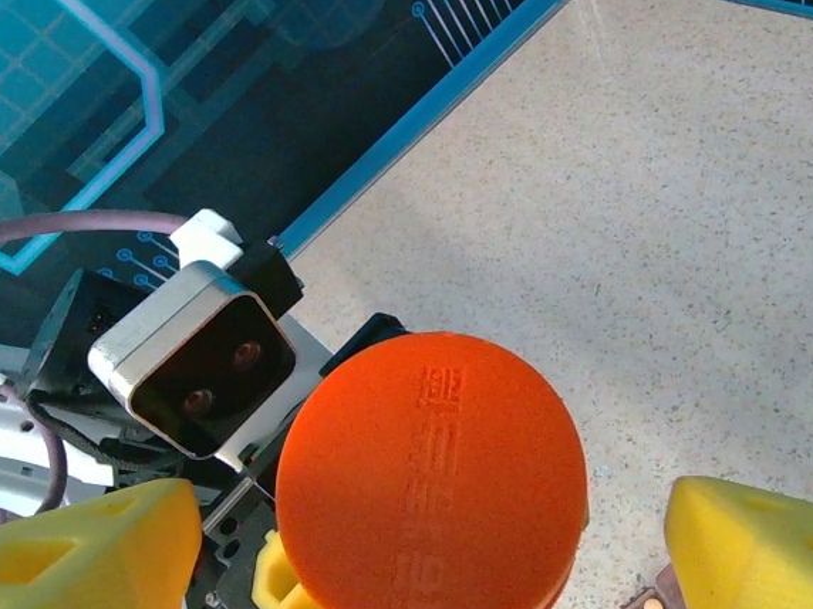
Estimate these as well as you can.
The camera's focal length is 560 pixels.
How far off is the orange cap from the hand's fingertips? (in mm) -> 14 millimeters
